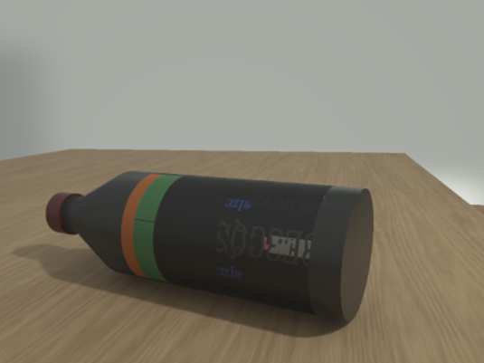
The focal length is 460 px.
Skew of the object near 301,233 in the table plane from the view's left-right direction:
27°
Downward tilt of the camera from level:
9°
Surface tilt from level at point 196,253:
88°
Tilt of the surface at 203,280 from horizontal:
59°
